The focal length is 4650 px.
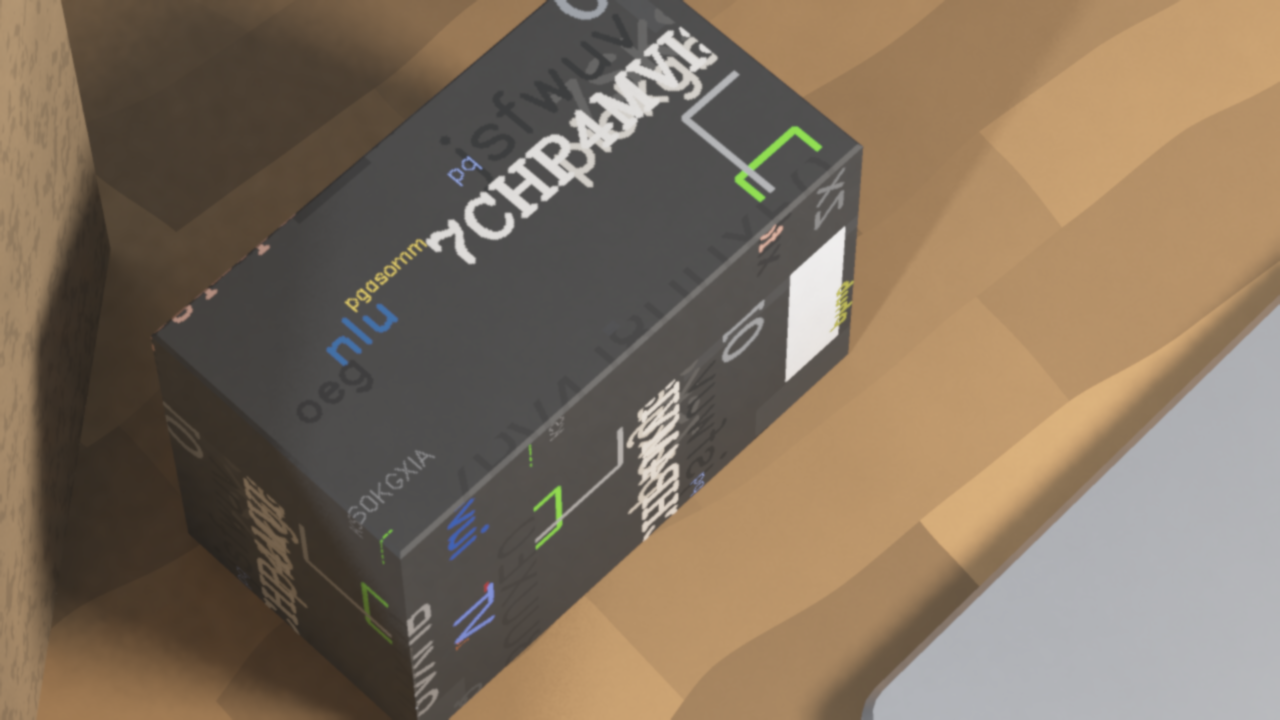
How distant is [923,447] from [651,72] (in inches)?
4.06

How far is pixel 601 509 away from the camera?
882 millimetres

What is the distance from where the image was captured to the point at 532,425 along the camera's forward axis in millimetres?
834

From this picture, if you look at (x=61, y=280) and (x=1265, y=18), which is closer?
(x=61, y=280)

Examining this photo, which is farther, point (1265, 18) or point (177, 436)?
point (1265, 18)

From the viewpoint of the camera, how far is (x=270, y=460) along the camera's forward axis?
84.0 cm

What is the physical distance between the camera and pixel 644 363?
0.85 meters

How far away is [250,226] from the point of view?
0.95 metres

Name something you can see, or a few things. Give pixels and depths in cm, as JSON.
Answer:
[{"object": "box", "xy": [512, 342], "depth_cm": 84.2}]

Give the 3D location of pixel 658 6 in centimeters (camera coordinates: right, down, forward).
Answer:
(0.3, -6.7, 87.8)

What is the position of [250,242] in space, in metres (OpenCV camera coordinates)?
(-0.079, -0.024, 0.946)

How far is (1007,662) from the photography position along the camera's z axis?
0.89 meters

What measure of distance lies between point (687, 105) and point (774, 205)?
2.7 cm

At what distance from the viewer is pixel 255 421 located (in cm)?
83.4

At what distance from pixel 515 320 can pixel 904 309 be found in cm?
12.0

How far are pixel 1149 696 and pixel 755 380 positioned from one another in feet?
0.32

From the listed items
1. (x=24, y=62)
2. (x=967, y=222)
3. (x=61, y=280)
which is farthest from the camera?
(x=967, y=222)

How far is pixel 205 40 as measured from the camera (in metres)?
0.97
